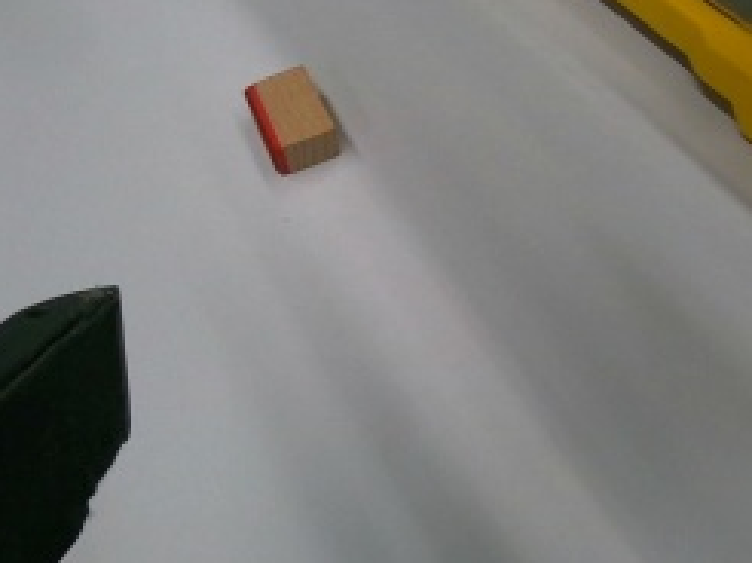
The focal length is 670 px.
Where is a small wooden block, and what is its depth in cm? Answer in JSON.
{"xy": [291, 117], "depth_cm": 23.7}
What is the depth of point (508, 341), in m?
0.21
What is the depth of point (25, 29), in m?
0.29
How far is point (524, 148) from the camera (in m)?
0.24
